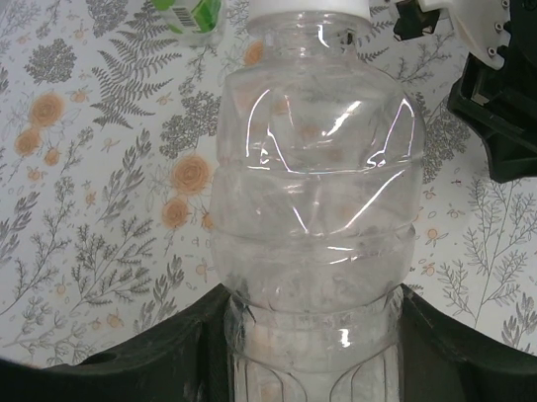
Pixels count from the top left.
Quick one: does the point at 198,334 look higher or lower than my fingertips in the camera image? lower
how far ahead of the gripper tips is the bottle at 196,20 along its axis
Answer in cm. 32.0
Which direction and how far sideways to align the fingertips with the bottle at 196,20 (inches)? left by 4.7
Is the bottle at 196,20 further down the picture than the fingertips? no
